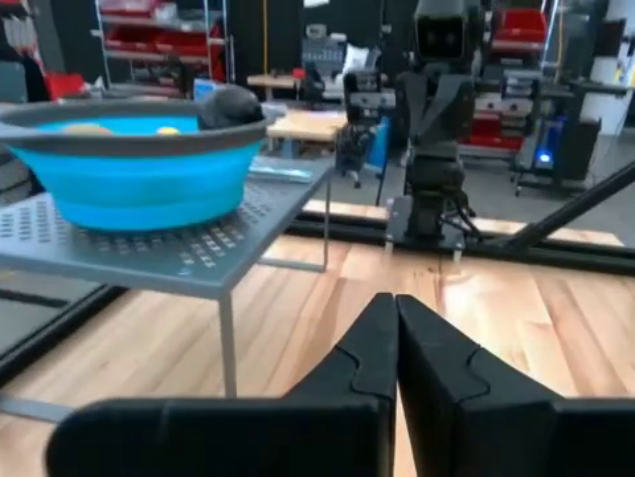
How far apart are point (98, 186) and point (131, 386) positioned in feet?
0.666

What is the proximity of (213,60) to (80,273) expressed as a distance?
4.595 m

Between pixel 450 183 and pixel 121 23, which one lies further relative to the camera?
pixel 121 23

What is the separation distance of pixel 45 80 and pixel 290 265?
7.562ft

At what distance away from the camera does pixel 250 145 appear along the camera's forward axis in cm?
32.0

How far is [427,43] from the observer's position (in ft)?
1.249

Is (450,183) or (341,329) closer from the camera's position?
(341,329)

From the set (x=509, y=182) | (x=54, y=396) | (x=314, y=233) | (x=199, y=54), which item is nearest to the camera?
(x=54, y=396)

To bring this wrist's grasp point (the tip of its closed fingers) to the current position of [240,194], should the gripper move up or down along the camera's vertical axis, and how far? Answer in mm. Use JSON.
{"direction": "up", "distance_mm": 57}

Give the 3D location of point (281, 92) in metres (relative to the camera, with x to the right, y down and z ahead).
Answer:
(-0.344, -1.420, 4.215)

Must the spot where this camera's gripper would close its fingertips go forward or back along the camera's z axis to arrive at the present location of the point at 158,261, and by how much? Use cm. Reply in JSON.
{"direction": "forward", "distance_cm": 19.0}

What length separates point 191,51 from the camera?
434.6 centimetres

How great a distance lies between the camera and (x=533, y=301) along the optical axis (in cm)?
54.0

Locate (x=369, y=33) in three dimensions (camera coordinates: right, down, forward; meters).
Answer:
(0.500, -1.936, 4.026)

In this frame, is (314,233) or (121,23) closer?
(314,233)

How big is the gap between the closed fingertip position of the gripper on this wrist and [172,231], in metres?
0.269

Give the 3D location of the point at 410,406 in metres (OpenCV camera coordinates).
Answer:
(0.019, 0.034, 0.084)

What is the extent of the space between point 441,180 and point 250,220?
35.4cm

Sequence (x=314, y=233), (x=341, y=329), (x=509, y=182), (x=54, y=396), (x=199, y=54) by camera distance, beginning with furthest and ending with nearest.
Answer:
(x=199, y=54) > (x=509, y=182) > (x=314, y=233) > (x=341, y=329) > (x=54, y=396)

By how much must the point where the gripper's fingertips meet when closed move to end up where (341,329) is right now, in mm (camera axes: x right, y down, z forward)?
(8, 82, 376)

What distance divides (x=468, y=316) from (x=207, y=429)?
1.708 feet

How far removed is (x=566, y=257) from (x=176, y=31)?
458.9cm

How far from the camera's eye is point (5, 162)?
257.9 cm

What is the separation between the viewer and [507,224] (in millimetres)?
778

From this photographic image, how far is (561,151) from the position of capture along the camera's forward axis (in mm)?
3207

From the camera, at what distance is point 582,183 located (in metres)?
3.357

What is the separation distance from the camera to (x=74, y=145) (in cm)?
26.6
